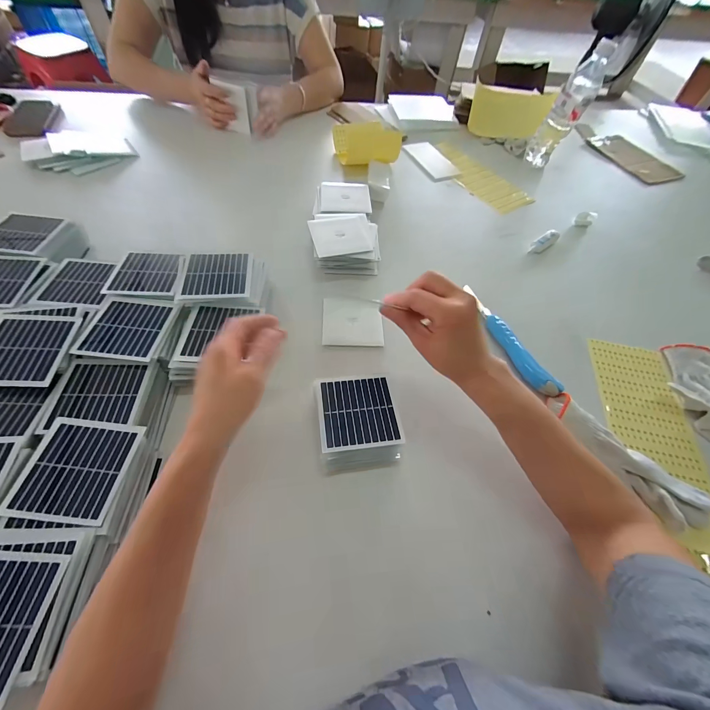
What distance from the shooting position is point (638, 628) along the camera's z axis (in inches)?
8.21

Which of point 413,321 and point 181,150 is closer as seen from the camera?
point 413,321

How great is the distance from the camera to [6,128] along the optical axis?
690 millimetres

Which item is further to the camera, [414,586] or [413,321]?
[414,586]

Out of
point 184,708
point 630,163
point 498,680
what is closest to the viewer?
point 498,680

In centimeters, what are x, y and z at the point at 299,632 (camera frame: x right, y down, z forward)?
(-5.6, 28.2, 32.0)

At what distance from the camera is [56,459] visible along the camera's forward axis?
0.984 feet

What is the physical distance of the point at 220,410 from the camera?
0.863 ft

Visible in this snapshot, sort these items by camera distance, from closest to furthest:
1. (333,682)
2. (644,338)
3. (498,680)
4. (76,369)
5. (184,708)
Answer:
(498,680) < (184,708) < (333,682) < (76,369) < (644,338)

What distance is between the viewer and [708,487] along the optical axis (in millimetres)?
368

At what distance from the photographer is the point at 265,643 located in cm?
30.5

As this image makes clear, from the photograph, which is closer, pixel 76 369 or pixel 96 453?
pixel 96 453

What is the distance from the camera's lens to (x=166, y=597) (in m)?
0.237

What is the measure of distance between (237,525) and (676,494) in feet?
1.578

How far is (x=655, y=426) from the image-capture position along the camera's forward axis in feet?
1.358

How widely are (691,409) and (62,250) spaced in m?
0.914

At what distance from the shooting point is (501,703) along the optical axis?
195 mm

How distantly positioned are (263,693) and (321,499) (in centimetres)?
16.9

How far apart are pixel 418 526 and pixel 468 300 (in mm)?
263

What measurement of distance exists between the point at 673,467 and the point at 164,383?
2.056ft

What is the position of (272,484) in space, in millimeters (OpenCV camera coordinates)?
(-97, 151, 368)

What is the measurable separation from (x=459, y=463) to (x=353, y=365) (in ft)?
0.584

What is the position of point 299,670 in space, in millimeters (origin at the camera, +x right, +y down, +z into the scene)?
(-54, 304, 304)
